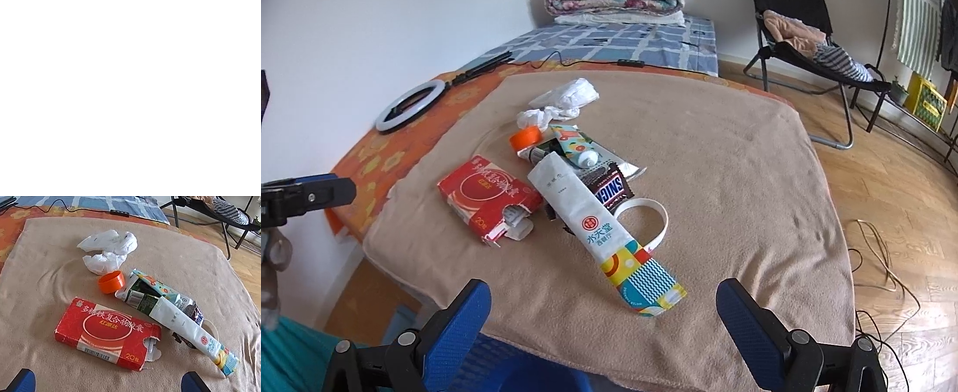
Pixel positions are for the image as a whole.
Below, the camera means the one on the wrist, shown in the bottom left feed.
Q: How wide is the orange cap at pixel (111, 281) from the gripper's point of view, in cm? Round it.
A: 5 centimeters
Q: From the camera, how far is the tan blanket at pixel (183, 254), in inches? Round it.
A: 19 inches
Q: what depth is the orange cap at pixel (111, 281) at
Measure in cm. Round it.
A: 32 centimeters
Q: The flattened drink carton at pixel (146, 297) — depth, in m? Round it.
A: 0.32 meters
